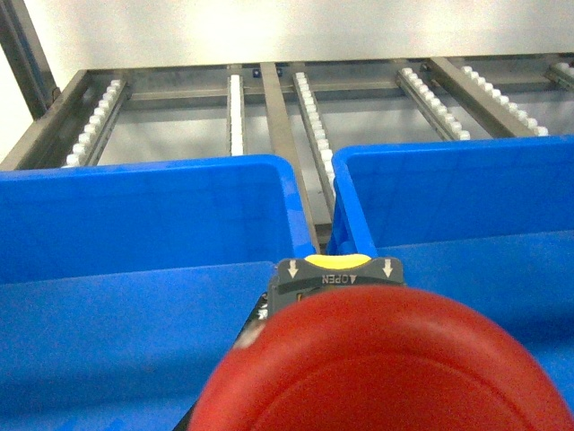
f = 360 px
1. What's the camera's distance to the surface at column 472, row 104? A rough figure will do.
About 82 cm from the camera.
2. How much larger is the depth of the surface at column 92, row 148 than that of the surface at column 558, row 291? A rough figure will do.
The surface at column 92, row 148 is 26 cm farther back.
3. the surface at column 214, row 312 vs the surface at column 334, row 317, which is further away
the surface at column 214, row 312
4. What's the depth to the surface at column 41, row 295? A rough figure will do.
It's about 43 cm away.
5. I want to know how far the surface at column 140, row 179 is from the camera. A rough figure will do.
Depth: 36 cm.
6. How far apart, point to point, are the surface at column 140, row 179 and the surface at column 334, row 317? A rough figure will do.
Roughly 33 cm.
